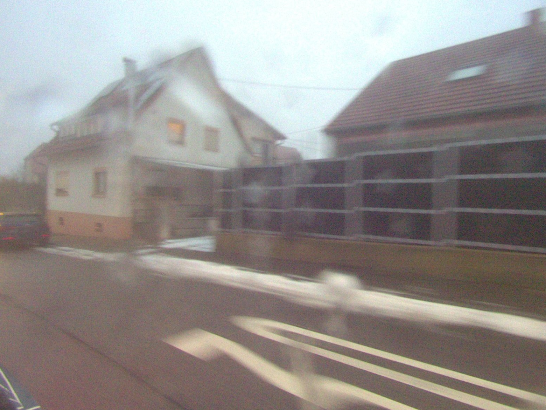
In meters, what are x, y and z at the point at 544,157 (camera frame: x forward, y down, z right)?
(5.31, -0.71, 4.22)

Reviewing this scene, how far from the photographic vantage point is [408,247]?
6663 millimetres

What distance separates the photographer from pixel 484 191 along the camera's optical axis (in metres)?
5.91

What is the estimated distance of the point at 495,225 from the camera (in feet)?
19.0

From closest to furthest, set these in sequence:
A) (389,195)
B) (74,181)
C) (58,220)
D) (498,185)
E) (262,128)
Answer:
(262,128)
(498,185)
(389,195)
(74,181)
(58,220)

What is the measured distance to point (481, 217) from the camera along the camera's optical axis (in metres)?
5.93

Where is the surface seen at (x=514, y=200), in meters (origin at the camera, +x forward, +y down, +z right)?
(5.61, -0.08, 3.96)

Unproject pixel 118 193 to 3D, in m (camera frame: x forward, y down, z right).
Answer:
(16.16, -0.48, -7.07)

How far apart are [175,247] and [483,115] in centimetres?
1073

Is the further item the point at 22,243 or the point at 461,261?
the point at 22,243

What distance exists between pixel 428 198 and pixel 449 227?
2.04 feet

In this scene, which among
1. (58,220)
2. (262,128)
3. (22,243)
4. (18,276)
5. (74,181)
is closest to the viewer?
(262,128)

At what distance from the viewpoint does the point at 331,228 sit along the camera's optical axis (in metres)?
7.99

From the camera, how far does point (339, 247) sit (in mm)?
7691

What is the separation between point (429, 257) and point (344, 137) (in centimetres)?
818

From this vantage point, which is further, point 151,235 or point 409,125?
point 151,235

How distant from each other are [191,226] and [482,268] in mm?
11334

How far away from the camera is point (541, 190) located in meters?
5.36

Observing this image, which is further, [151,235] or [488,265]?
[151,235]

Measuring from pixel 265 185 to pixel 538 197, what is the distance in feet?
19.3

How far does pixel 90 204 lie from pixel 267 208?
41.9 ft

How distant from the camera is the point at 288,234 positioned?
8.80 m

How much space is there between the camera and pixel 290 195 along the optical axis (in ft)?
28.8
